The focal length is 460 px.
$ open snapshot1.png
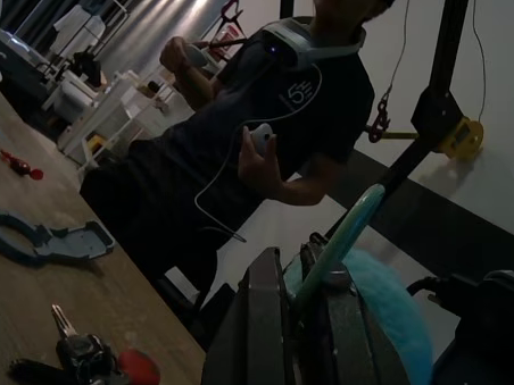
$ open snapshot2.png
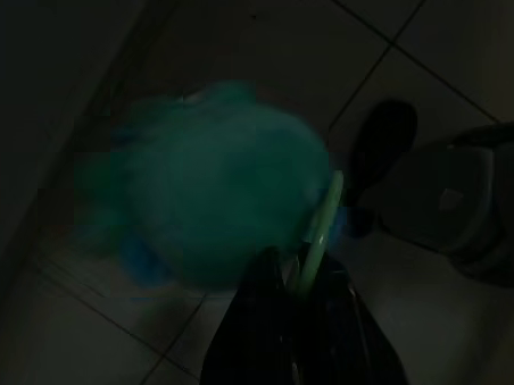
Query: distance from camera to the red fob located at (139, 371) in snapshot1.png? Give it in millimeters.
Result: 356 mm
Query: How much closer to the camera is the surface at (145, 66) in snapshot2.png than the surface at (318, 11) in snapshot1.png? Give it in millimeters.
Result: 499 mm
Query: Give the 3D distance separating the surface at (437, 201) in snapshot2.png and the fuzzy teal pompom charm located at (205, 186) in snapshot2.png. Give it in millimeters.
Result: 213 mm
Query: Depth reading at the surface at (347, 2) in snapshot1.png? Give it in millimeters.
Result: 1047 mm
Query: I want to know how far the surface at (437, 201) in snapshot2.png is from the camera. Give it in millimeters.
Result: 290 mm
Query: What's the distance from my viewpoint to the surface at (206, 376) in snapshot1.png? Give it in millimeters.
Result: 71 mm
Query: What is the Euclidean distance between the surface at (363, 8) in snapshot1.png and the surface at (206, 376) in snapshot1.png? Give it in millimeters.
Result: 1117 mm
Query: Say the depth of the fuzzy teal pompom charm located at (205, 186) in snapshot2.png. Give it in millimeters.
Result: 121 mm
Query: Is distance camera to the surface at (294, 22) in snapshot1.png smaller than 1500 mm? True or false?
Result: true
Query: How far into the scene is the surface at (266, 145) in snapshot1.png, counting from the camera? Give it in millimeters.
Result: 988 mm
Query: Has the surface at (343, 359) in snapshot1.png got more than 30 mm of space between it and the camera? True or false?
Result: true
